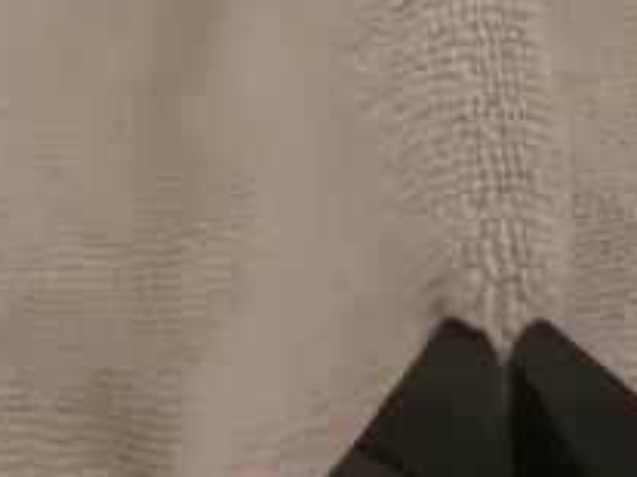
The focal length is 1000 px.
Query: Tell me which of the point at [1, 23] and the point at [487, 69] sits nearer to the lens.
Result: the point at [487, 69]
Query: Estimate, in the real 3D scene, the distance from the point at [358, 232] to the point at [592, 207].
Result: 1.6 inches
Query: What distance is there between the point at [250, 220] and the point at [60, 432]?
Result: 1.8 inches
Query: What's the camera's distance to the point at [32, 296]?
Result: 7.0 inches
Query: depth of the point at [592, 207]
Result: 6.2 inches
Query: Which of the point at [358, 232] and the point at [60, 432] is at the greater distance from the camera?
Result: the point at [60, 432]
